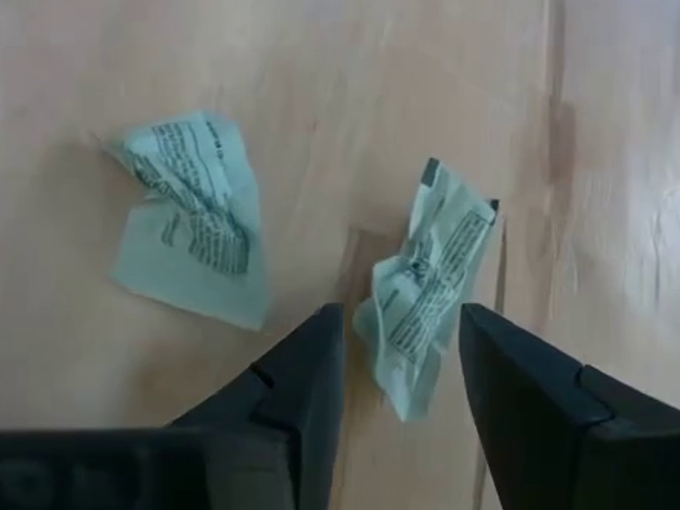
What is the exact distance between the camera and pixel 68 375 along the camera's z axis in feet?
0.331

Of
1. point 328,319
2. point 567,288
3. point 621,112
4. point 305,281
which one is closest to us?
point 328,319

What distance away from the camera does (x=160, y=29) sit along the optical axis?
125 mm

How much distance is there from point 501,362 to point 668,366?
0.094 meters

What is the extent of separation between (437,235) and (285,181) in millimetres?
39

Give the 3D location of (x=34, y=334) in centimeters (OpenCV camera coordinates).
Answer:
(-6.0, 1.6, 10.1)

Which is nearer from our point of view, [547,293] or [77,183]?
[77,183]

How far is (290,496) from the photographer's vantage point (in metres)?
0.060

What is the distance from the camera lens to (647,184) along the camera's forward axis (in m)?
0.158

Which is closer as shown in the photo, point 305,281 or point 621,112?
point 305,281

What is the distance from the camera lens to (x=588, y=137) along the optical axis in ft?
0.513

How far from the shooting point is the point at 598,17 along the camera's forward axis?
0.566 ft

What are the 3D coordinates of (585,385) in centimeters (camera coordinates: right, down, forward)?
(3.4, 1.8, 6.8)

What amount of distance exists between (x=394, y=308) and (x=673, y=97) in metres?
0.143

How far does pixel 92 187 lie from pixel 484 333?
88mm

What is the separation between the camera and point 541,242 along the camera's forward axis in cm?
14.0

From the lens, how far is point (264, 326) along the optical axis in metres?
0.113

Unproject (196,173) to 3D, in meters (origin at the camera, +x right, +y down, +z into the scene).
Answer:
(-0.029, -0.017, 0.105)

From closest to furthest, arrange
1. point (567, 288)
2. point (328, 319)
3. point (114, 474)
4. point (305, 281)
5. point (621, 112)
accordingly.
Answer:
point (114, 474) < point (328, 319) < point (305, 281) < point (567, 288) < point (621, 112)

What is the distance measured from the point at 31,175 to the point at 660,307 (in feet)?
0.561

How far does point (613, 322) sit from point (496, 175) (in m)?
0.054

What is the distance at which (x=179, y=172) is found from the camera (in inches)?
4.09

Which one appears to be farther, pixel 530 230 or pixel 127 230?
pixel 530 230
